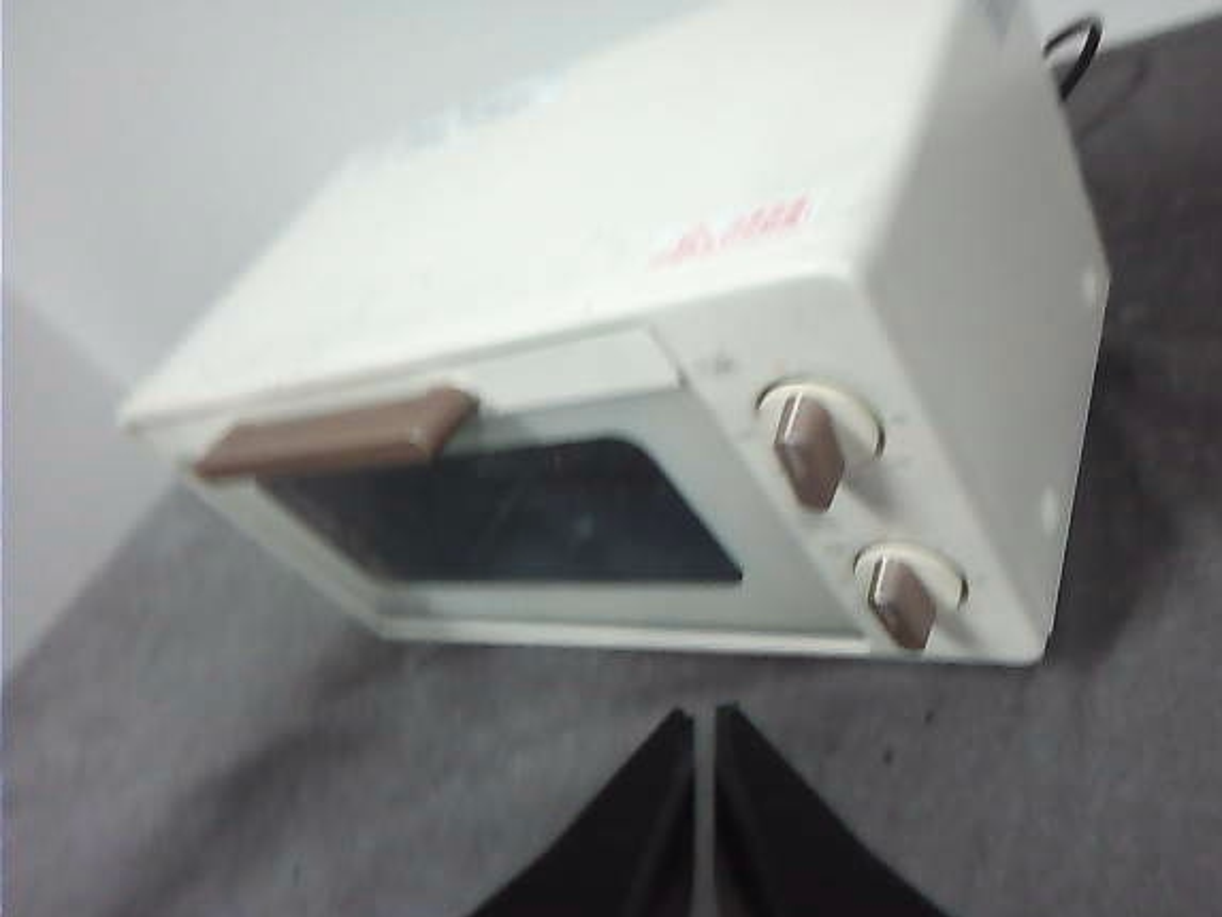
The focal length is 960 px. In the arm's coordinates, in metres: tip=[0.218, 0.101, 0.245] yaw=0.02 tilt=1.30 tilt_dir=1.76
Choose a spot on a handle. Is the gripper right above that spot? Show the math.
Handle: pixel (406, 431)
Where the gripper would land: below the image
Gap right in the image ≈ -0.120 m
Gap up in the image ≈ 0.174 m
Image right, in the arm's axes = (cos(yaw), sin(yaw)) = (cos(0.02), sin(0.02)) = (1.000, 0.020)
Image up, in the arm's axes = (-sin(yaw), cos(yaw)) = (-0.020, 1.000)
Move = gap right × image right + gap up × image up = -0.120 × (1.000, 0.020) + 0.174 × (-0.020, 1.000) = (-0.123, 0.172) m
Goal = tip + move = (0.218, 0.101) + (-0.123, 0.172) = (0.095, 0.273) m
Length of the move = √((-0.123)² + 0.172²) = 0.211 m
Lined up (within 0.02 m)? 0.211 ≥ 0.02, so no
